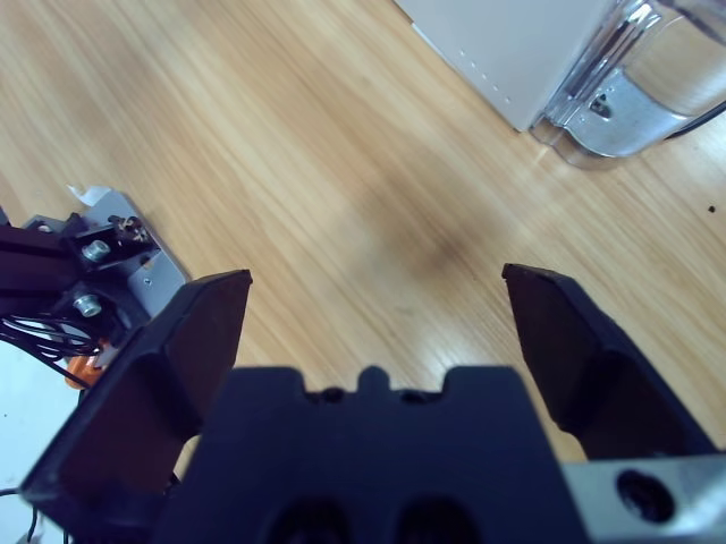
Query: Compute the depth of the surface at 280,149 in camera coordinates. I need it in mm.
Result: 271 mm
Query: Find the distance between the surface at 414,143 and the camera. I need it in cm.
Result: 26.0 cm
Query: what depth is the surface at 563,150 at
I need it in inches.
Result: 9.5 in
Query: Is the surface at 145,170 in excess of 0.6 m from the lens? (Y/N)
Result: N
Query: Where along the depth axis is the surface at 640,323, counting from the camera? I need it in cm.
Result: 23.8 cm
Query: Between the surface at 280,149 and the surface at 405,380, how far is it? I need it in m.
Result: 0.207 m
